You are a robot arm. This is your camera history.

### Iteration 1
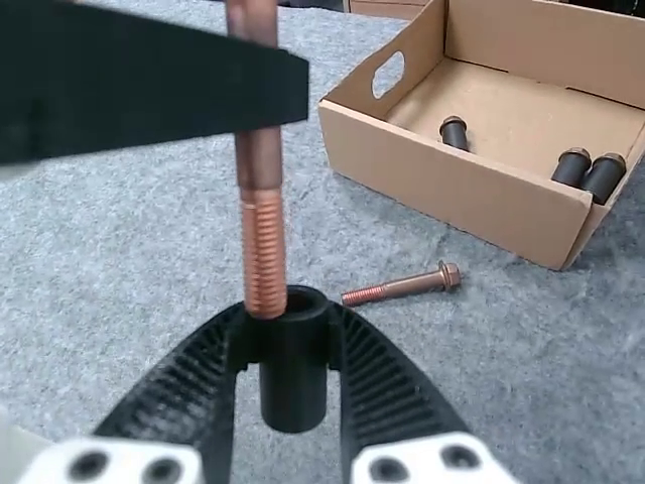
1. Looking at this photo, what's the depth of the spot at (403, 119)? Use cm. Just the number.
36.8
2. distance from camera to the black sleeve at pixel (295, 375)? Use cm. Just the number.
12.2
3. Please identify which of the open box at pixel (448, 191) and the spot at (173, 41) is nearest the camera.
spot at (173, 41)

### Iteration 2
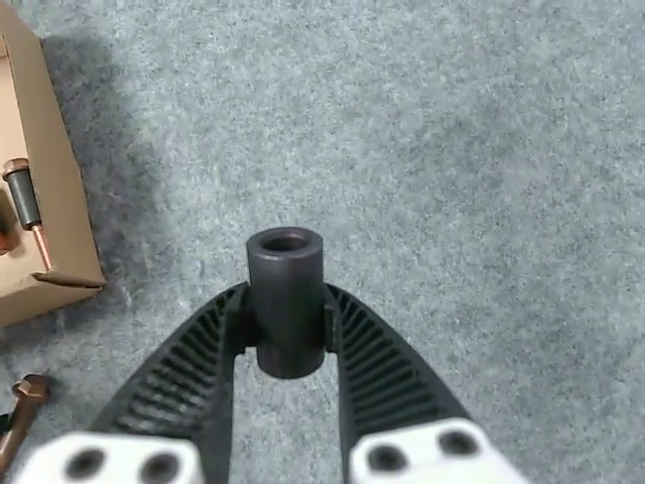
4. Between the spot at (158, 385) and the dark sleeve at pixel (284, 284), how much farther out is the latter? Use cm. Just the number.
2.6
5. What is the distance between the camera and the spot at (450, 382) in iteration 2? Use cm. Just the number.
25.9
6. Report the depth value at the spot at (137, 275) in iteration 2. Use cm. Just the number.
27.8
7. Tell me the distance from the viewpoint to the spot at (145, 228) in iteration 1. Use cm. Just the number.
34.9
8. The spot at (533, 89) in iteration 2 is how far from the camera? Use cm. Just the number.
28.5
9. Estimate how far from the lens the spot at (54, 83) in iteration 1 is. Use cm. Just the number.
6.4
